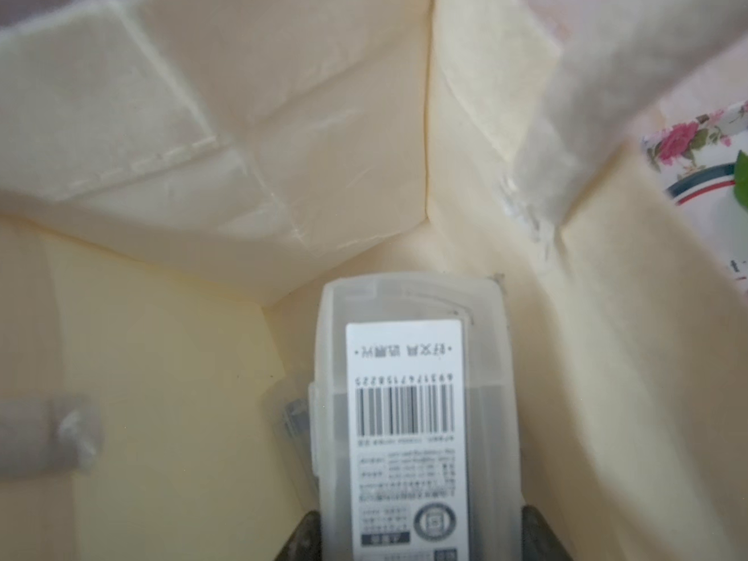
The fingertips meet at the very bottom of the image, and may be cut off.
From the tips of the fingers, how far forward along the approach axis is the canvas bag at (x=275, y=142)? 0.045 m
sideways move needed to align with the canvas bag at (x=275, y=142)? 0.040 m to the left
